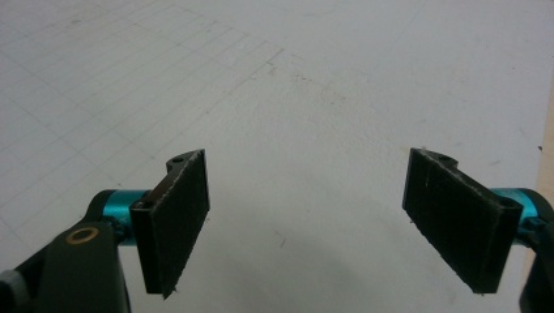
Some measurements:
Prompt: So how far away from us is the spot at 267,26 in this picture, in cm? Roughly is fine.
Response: 27 centimetres.

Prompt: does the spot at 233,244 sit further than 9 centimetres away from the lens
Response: Yes.

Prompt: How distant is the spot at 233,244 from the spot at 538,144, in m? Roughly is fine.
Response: 0.21 metres.

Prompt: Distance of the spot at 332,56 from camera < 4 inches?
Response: No.

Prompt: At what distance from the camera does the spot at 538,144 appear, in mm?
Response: 186 millimetres.

